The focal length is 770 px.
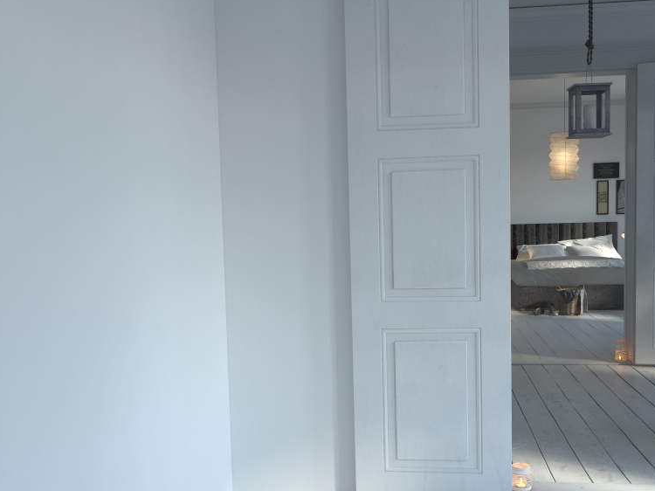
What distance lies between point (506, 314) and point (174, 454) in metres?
1.46

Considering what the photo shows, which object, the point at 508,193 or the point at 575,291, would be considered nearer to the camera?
the point at 508,193

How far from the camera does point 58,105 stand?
194 cm

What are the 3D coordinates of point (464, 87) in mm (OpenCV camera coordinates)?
(561, -645, 3208)

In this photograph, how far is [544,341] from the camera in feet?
24.2

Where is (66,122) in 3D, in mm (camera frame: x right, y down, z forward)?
(-660, -310, 1979)

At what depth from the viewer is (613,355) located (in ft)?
21.6

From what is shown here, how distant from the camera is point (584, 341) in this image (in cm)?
731

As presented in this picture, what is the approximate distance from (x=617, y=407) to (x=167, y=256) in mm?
3353

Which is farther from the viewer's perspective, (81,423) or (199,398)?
(199,398)

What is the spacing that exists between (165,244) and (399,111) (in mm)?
1161

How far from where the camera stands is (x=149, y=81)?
258 cm

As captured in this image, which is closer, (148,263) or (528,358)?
(148,263)

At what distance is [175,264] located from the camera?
2.78 m

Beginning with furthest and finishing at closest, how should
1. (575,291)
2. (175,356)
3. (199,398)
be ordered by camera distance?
(575,291) > (199,398) > (175,356)

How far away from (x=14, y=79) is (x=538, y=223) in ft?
34.9

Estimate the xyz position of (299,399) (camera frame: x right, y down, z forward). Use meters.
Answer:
(-0.12, 0.69, 3.42)

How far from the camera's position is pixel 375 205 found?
3268 millimetres

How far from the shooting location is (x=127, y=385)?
231 cm

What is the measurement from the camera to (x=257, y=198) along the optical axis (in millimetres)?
3408

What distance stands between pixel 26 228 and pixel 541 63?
5137mm

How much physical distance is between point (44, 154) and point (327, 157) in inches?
65.2

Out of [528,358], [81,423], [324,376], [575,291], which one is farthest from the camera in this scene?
[575,291]
